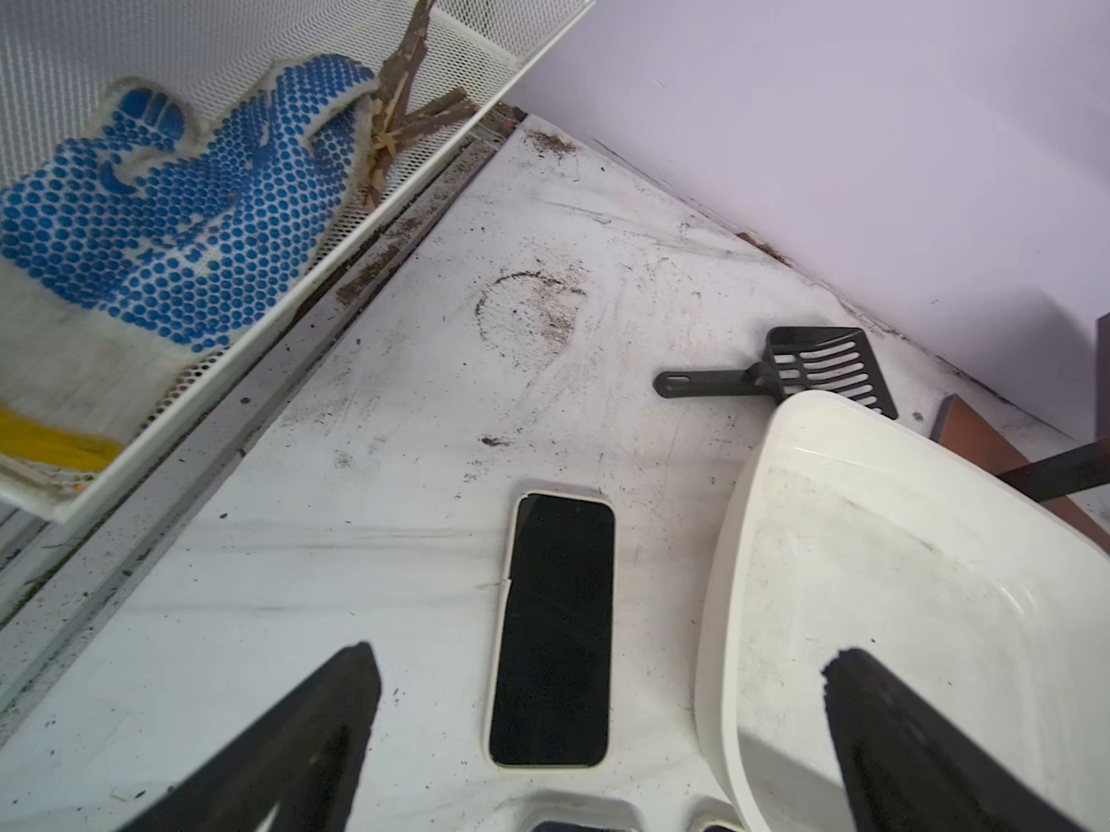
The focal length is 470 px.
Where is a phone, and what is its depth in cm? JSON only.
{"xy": [547, 729], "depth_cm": 27.1}
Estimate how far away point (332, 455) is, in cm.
30.3
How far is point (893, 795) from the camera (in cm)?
8.2
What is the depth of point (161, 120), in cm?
19.5
